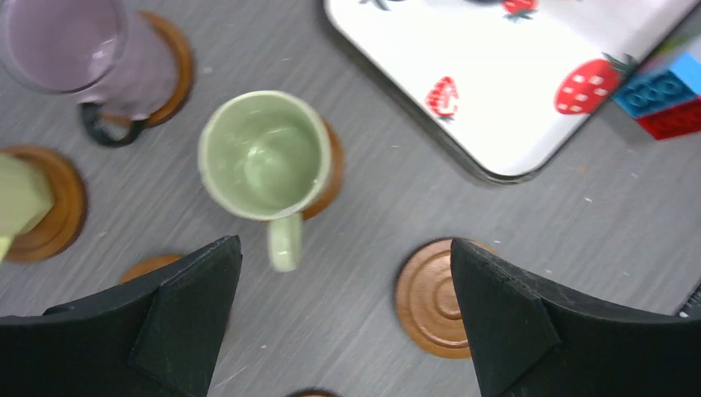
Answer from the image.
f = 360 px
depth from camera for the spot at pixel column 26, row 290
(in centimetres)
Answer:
About 33.7 centimetres.
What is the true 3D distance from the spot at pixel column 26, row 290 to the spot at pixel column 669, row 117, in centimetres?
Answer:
About 60.8 centimetres.
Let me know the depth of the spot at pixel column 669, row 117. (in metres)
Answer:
About 0.307 metres.
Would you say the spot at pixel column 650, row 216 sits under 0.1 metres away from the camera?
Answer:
No.
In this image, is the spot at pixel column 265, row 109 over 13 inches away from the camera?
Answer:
No.
